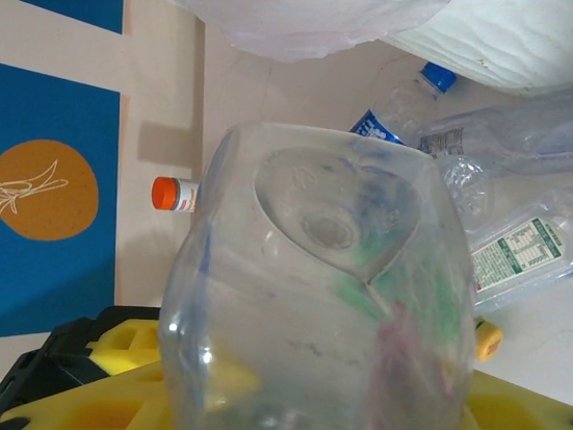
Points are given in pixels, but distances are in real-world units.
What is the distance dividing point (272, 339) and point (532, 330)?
33.5 cm

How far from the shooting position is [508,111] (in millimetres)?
302

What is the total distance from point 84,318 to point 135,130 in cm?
64.7

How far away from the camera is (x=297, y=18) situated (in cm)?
16.3

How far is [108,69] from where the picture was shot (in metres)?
0.73

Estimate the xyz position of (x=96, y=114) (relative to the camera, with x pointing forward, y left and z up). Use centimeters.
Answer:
(71.4, 32.9, 17.4)

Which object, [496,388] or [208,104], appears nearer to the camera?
[496,388]

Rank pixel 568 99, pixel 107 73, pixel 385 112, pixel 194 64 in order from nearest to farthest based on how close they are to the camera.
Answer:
pixel 568 99
pixel 385 112
pixel 107 73
pixel 194 64

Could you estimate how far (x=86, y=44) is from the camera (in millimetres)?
713

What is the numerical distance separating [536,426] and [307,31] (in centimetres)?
16.6

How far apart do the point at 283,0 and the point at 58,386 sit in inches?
6.73

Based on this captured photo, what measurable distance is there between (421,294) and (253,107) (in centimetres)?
60.8

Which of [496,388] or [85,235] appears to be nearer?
[496,388]

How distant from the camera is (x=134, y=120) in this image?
757 mm

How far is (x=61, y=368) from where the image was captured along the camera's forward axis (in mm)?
162

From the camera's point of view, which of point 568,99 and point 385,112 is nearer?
point 568,99

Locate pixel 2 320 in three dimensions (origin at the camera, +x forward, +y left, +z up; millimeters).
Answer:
(600, 420, -155)

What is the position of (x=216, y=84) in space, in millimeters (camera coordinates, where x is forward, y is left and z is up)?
(735, 123, 231)

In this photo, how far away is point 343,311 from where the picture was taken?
60 mm

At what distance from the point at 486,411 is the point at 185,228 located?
773 millimetres

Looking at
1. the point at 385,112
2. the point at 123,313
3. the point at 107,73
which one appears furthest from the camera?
the point at 107,73

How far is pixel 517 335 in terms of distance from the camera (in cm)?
32.5

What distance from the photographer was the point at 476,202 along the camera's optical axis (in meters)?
0.31
